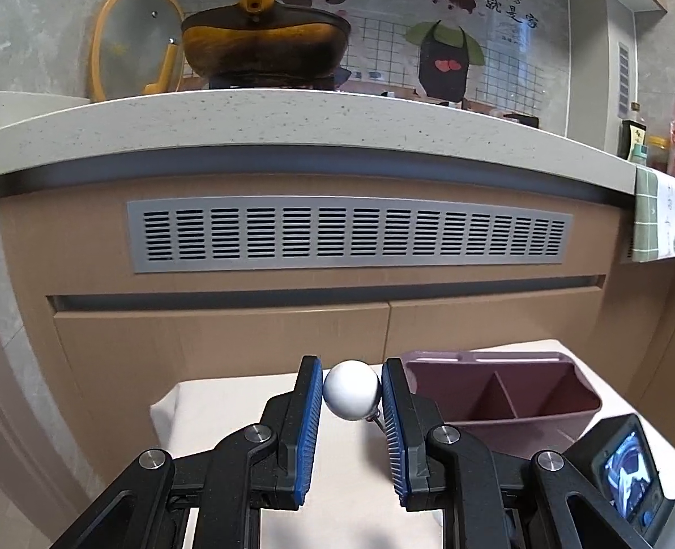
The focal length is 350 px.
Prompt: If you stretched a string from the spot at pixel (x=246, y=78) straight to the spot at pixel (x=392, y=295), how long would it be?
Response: 39.7 cm.

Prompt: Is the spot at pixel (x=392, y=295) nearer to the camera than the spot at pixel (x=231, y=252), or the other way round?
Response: The spot at pixel (x=231, y=252).

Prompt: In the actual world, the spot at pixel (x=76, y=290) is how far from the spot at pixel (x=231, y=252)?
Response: 20.5 cm.

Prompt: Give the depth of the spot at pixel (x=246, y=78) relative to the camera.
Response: 47.2 cm.

